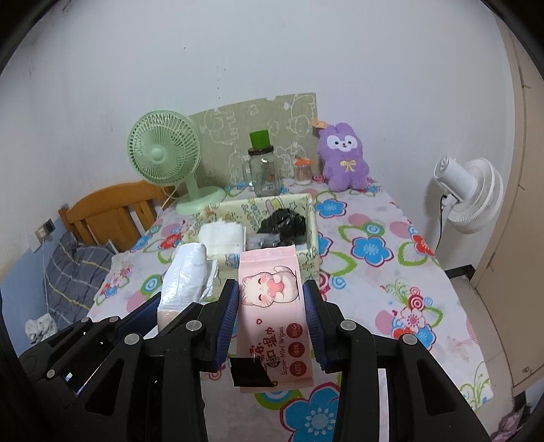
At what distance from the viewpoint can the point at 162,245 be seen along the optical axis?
1.572 feet

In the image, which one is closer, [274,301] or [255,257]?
[274,301]

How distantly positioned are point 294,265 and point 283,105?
0.603 m

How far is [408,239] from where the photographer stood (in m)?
0.348

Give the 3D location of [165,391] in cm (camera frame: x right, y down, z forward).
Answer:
(-3.1, 4.7, 4.2)

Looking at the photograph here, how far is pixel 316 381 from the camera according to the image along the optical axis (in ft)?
0.622

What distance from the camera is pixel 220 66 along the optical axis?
491mm

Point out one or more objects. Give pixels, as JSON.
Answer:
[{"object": "white floor fan", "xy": [469, 197]}]

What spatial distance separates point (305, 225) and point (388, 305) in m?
0.187

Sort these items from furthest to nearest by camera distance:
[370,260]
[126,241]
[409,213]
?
[126,241]
[409,213]
[370,260]

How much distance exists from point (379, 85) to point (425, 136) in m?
0.256

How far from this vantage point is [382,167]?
64.4cm

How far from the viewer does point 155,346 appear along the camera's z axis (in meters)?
0.066

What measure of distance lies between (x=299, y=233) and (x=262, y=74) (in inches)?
20.39

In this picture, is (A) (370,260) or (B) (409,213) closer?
(A) (370,260)

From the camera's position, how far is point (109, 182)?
2.402 feet

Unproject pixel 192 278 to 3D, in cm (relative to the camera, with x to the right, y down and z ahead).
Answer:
(-5.5, 3.2, 13.7)

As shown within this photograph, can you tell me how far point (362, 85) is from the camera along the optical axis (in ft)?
1.620
